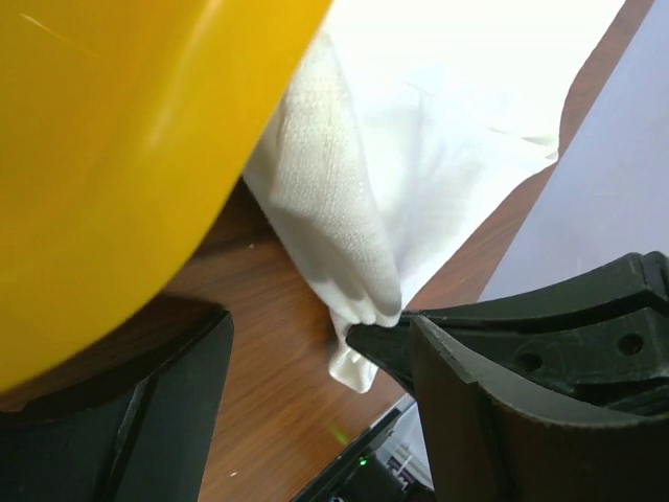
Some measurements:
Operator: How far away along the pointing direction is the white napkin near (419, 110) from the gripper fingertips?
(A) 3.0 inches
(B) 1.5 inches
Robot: A
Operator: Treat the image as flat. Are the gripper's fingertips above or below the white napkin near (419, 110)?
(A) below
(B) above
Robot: A
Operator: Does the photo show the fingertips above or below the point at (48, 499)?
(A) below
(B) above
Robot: B
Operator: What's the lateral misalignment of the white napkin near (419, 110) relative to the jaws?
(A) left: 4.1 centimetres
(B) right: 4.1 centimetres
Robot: B
